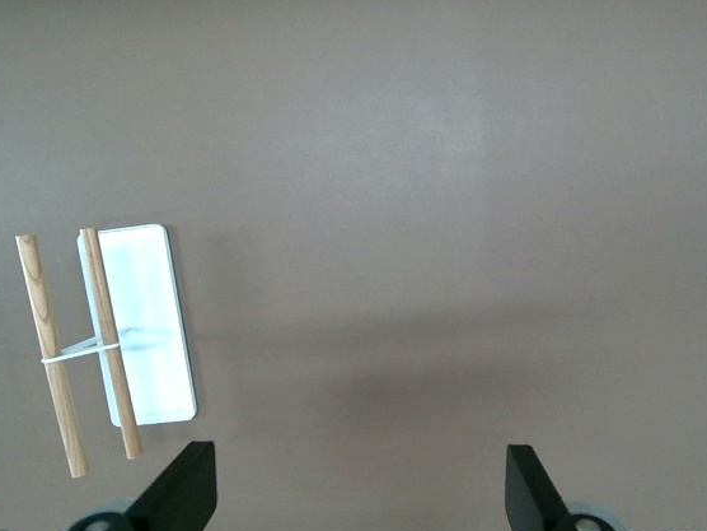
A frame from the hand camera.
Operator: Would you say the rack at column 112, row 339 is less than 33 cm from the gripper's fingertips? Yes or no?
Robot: No.
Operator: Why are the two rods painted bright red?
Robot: They aren't red; they're plain light wood.
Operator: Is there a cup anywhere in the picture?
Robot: No, there is no cup in view.
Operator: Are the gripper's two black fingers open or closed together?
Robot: They are open, with a wide gap between them.
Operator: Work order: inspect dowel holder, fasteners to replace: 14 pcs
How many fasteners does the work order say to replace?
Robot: 14 pcs
